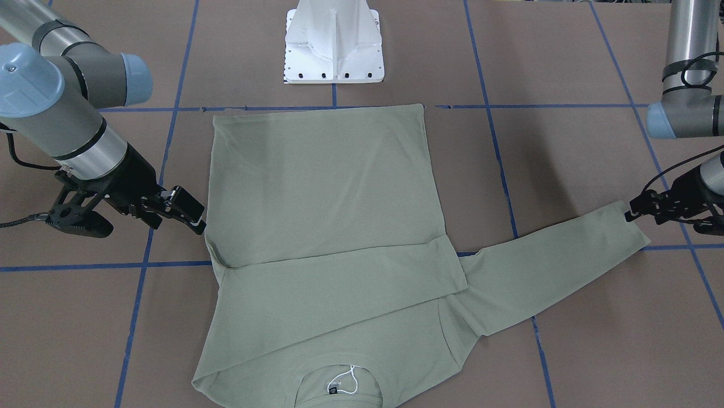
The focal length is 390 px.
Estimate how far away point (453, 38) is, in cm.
112.5
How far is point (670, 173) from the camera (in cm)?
96.7
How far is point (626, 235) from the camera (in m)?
0.885
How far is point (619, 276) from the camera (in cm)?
84.5
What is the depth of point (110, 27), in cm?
107.4
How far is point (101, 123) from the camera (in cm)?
47.1
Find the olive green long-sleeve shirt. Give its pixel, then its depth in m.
(324, 242), 0.842 m
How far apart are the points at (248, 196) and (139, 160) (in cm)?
35.8
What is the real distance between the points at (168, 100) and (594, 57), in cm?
117.7
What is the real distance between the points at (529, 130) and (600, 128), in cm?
18.8
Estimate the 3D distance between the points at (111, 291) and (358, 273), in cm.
49.8
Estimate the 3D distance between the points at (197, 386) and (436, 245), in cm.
53.5
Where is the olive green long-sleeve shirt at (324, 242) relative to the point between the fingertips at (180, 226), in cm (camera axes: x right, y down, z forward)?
22.0, 4.3, 19.4
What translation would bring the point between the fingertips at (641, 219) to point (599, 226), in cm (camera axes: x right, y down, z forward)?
-7.5, 1.8, 2.8
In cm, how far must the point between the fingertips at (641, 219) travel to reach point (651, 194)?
11.9
